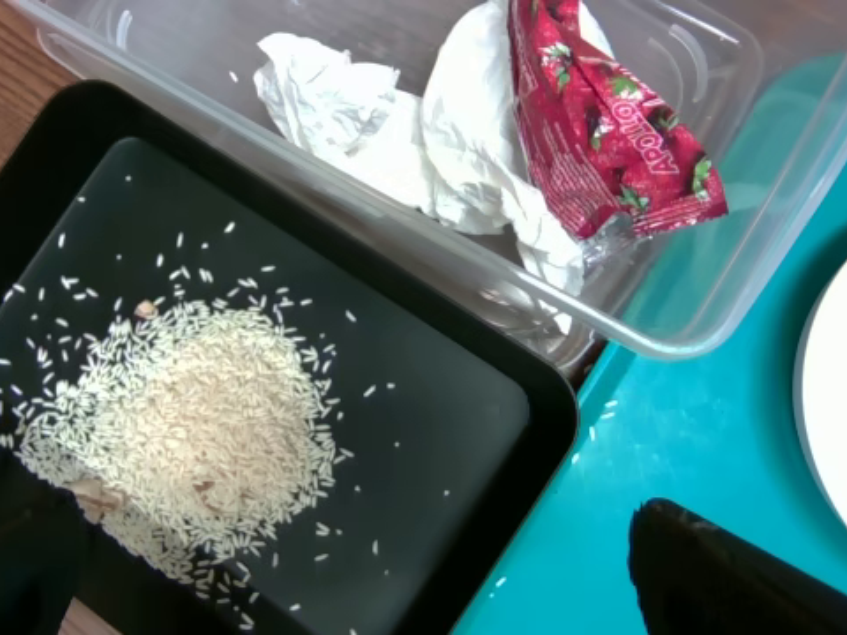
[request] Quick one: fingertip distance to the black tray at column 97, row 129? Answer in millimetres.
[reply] about 259 millimetres
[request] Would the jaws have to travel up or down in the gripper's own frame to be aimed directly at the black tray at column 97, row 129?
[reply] up
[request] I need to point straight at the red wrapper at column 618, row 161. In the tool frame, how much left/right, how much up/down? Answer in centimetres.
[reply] 9.5 centimetres right; 3.2 centimetres up
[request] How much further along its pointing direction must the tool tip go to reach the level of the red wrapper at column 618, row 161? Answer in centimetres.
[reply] about 14.3 centimetres
